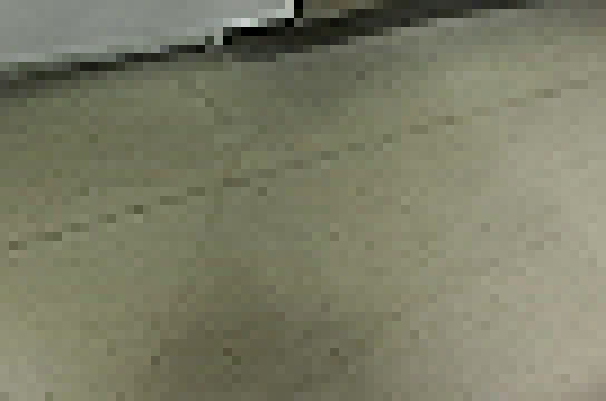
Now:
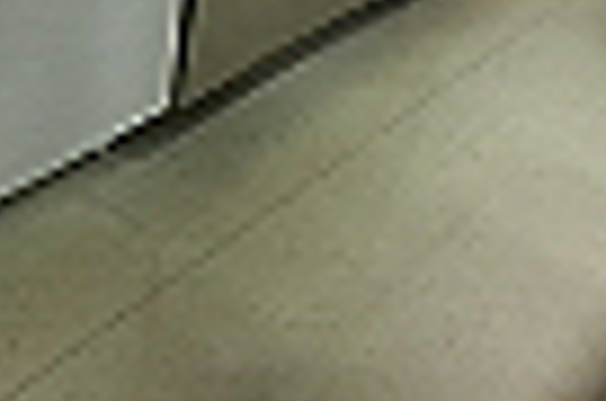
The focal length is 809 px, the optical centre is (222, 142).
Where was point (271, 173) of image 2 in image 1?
[368, 115]
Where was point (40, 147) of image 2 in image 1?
[154, 17]
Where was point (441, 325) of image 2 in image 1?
[485, 304]
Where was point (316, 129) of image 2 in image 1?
[426, 87]
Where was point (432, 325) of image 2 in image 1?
[477, 301]
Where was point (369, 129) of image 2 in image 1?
[479, 104]
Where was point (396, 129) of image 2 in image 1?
[506, 112]
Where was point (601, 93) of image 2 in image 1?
out of view
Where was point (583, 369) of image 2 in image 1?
out of view
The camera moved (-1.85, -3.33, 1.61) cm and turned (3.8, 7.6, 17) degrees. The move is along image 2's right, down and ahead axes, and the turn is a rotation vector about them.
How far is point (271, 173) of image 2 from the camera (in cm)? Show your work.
In image 1: (368, 115)
Lens distortion: small
Corrected for the turn = (368, 115) rotated by (-3.8, -7.6, -17) degrees = (254, 143)
Disparity in y = 143 - 173 = -30 px
Pixels from centre = 143 - 142 = 1 px
Depth = (focal length * move down - pixels from centre * move ahead) / disparity = (809 * (-3.33) - 1 * 1.61) / (-30) = (-2693.97 - 1.61) / (-30) = -2695.58 / (-30) = 89.9 cm
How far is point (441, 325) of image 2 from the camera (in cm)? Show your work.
In image 1: (485, 304)
Lens distortion: small
Corrected for the turn = (485, 304) rotated by (-3.8, -7.6, -17) degrees = (417, 286)
Disparity in y = 286 - 325 = -39 px
Pixels from centre = 286 - 142 = 144 px
Depth = (focal length * move down - pixels from centre * move ahead) / disparity = (809 * (-3.33) - 144 * 1.61) / (-39) = (-2693.97 - 231.84) / (-39) = -2925.81 / (-39) = 75.0 cm
